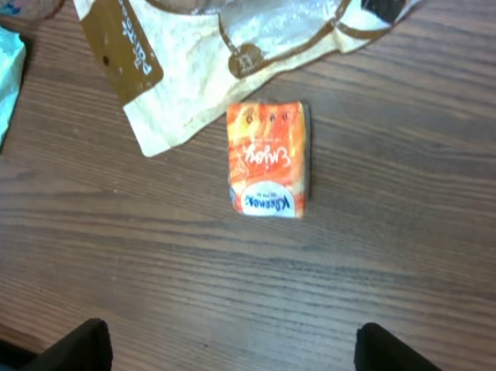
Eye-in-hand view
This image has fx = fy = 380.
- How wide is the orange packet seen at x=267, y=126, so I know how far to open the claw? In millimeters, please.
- Roughly 52 millimeters.
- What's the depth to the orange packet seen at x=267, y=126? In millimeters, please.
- Its depth is about 239 millimeters.
